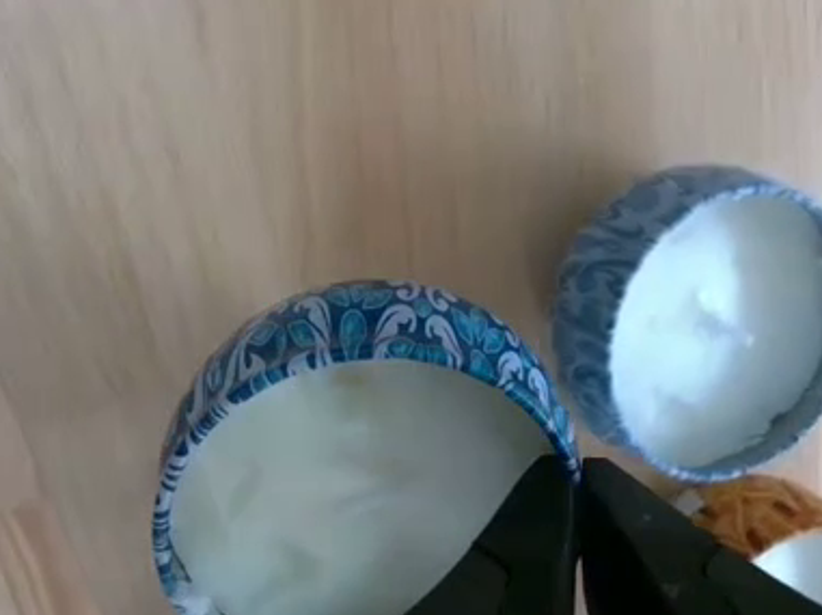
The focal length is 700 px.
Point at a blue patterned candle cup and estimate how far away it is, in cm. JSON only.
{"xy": [382, 352], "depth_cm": 8.6}
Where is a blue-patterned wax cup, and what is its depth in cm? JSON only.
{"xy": [641, 214], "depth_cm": 12.5}
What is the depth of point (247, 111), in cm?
12.3
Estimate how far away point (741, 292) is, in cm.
13.9
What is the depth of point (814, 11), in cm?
15.2
